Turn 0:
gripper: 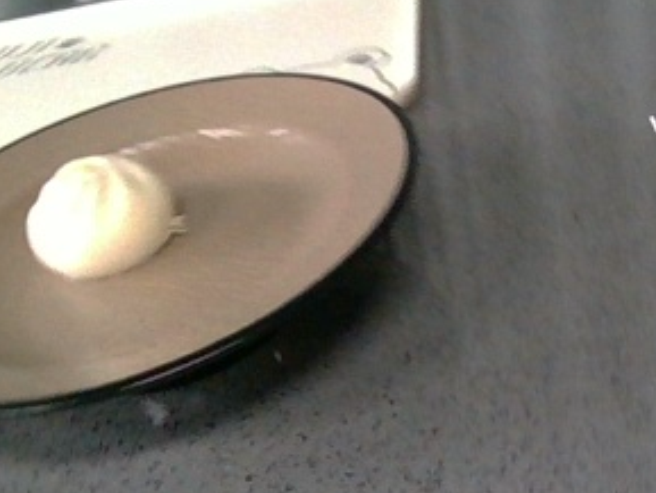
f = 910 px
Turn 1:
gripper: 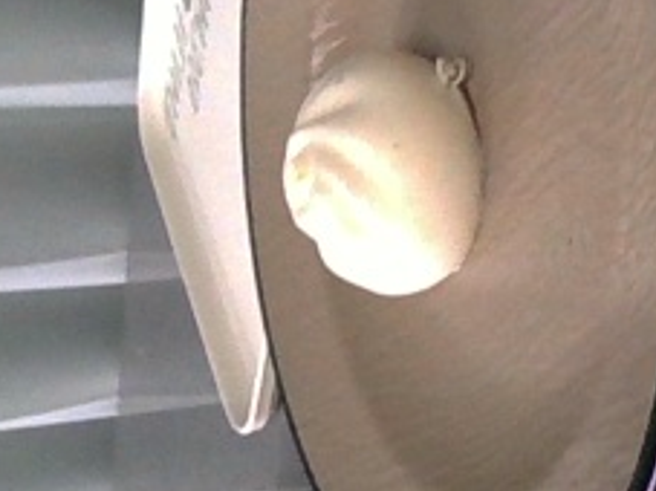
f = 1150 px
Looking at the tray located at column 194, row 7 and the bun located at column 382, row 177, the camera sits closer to the bun.
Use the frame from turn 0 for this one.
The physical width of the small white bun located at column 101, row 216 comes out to 6 cm.
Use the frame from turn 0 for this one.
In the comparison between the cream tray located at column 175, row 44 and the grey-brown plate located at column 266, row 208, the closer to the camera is the grey-brown plate.
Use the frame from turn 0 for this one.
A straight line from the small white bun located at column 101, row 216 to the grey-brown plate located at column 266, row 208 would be 7 cm long.
